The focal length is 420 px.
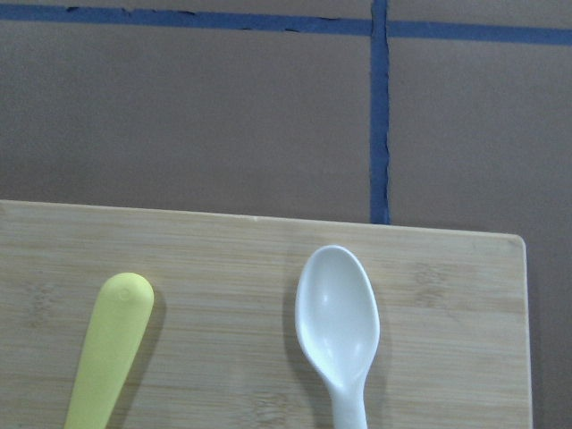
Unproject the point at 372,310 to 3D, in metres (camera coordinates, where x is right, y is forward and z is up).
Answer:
(0.035, 0.170, -0.038)

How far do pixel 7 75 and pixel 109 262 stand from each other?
4.68 inches

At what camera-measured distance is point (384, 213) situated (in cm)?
20.0

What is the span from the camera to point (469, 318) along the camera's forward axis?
0.18m

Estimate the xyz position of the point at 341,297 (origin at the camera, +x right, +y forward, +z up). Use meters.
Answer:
(0.023, 0.171, -0.033)

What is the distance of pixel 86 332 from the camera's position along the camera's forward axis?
0.17 m

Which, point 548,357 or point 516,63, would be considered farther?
point 516,63

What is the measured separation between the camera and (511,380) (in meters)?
0.17

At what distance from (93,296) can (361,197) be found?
129mm

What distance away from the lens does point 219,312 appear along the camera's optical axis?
17.6cm

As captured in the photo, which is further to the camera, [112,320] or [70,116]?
[70,116]

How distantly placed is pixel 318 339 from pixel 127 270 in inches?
3.40

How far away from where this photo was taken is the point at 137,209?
18.5cm

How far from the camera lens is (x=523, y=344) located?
17.5 centimetres

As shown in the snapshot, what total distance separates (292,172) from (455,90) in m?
0.10

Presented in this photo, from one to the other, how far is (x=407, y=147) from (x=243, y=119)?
0.08m

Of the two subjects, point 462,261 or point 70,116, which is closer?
point 462,261

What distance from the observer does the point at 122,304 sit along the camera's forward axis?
0.552 feet

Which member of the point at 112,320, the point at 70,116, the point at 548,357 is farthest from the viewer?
the point at 70,116

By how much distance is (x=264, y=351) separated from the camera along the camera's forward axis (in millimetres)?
173

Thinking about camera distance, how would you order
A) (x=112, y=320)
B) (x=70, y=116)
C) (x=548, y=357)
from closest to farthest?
(x=112, y=320), (x=548, y=357), (x=70, y=116)

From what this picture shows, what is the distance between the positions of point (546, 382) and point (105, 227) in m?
0.21

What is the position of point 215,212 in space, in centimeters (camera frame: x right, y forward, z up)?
(-3.4, 20.0, 0.2)
